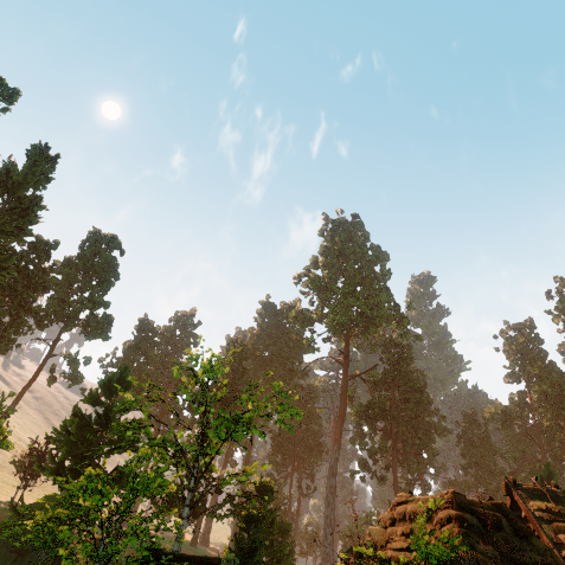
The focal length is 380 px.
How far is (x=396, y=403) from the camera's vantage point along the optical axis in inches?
2172

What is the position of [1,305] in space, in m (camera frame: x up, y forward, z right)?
(-2.12, 40.67, -28.79)

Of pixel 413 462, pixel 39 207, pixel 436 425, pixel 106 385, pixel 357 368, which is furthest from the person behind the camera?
pixel 357 368

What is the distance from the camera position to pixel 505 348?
6189cm

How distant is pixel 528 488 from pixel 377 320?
106 feet

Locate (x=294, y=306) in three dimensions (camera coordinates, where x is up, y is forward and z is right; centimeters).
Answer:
(-390, 6686, 227)

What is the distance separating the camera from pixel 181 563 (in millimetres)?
12000

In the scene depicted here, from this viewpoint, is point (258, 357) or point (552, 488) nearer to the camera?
point (552, 488)

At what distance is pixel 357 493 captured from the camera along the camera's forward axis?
237ft

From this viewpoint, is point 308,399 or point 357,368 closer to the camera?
point 308,399

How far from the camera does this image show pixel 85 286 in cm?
4802

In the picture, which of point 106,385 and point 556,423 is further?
point 556,423

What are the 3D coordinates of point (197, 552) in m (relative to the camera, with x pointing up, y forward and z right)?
(-26.42, 40.42, -8.26)

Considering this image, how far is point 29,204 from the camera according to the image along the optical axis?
40261 mm

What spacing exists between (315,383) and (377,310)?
22.3 meters

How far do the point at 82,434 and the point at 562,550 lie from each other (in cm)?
2982

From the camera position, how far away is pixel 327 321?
5399 centimetres

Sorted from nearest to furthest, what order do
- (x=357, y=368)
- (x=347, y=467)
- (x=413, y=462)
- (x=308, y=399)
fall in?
(x=413, y=462) → (x=308, y=399) → (x=357, y=368) → (x=347, y=467)

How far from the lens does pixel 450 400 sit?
3192 inches

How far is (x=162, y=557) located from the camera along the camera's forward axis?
12.0 metres

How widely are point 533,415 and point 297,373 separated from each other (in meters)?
34.9

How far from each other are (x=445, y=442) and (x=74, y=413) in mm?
71386

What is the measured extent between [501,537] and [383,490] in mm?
69102
